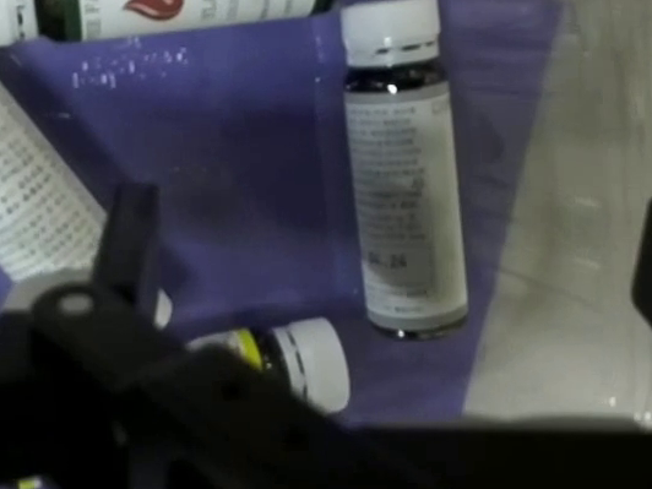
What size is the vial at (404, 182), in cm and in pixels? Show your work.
Real span ~ 7.9 cm
Edges: (387, 0), (419, 337)
Span in the image = sqrt((419 - 387)**2 + (337 - 0)**2) = 339 px
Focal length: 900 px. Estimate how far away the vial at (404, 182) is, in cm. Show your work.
Distance from the camera = focal length * real span / span in the image = 900 * 7.9 / 339 = 21.0 cm
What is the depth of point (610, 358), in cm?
25.4
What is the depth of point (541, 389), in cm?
25.0
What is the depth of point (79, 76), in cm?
20.4
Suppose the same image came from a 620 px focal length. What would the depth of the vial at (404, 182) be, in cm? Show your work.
Distance from the camera = focal length * real span / span in the image = 620 * 7.9 / 339 = 14.4 cm
